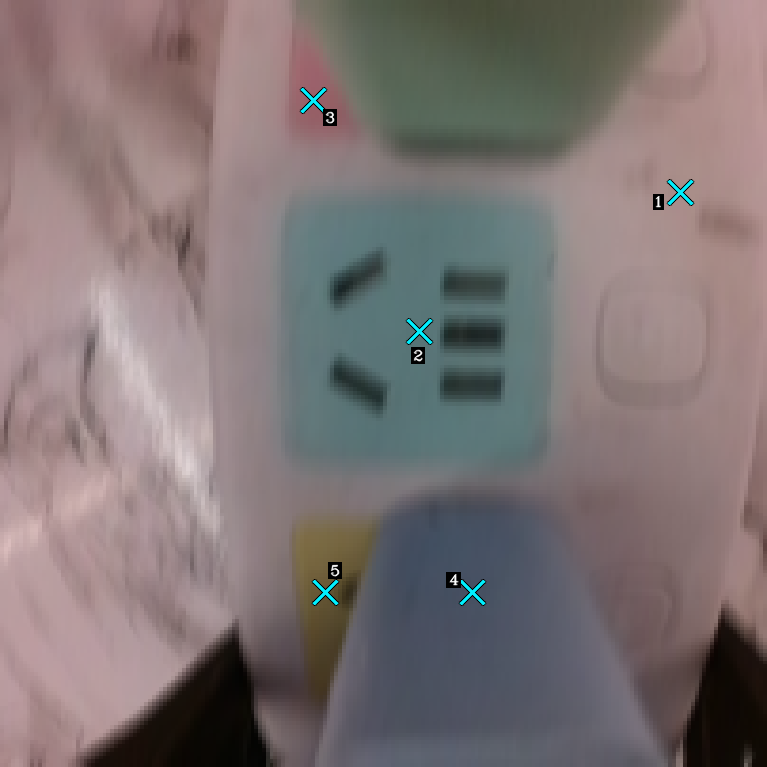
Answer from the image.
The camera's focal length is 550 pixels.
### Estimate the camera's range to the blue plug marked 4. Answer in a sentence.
It's about 5.6 cm away.

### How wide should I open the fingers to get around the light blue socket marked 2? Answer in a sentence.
It measures about 3.3 cm.

